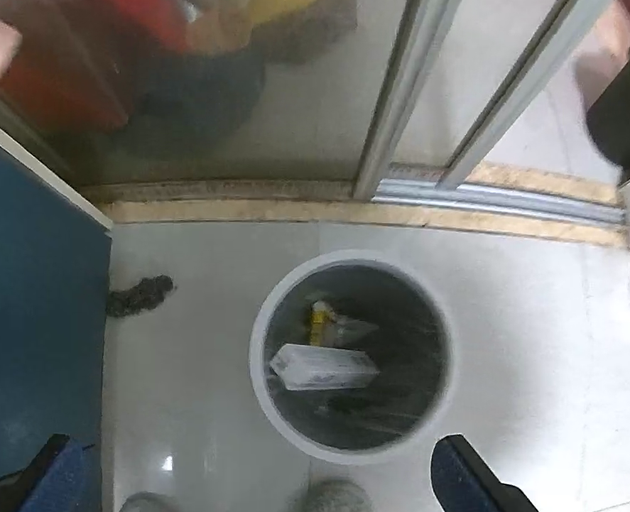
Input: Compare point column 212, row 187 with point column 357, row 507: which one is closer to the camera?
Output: point column 357, row 507
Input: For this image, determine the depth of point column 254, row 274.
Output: approx. 783 mm
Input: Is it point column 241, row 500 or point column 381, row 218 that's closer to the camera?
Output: point column 241, row 500
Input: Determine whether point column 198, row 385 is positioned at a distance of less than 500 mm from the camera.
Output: no
